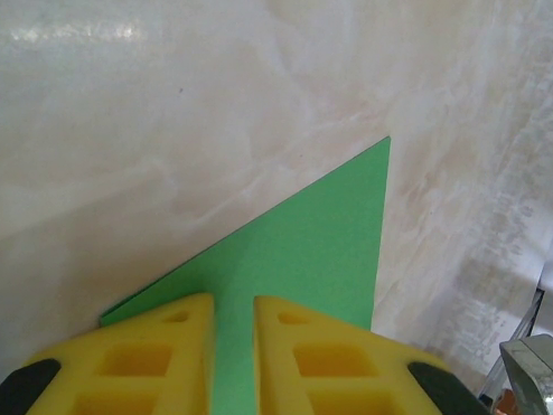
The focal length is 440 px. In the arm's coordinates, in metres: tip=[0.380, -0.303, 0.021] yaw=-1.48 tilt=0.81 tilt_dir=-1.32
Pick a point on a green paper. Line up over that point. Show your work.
Green paper: pixel (309, 252)
Where the gripper would land: (221, 308)
Gap right in the picture ≈ 0.032 m
Gap up in the picture ≈ 0.000 m
Picture right, in the arm's axes = (cos(yaw), sin(yaw)) = (cos(-1.48), sin(-1.48)) = (0.091, -0.996)
Picture up, in the arm's axes = (-sin(yaw), cos(yaw)) = (0.996, 0.091)
Move = gap right × picture right + gap up × picture up = 0.032 × (0.091, -0.996) + 0.000 × (0.996, 0.091) = (0.003, -0.032) m
Goal = tip + move = (0.380, -0.303) + (0.003, -0.032) = (0.383, -0.335) m
Length of the move = √(0.003² + (-0.032)²) = 0.032 m
Already lined up (within 0.02 m)? 0.032 ≥ 0.02, so no
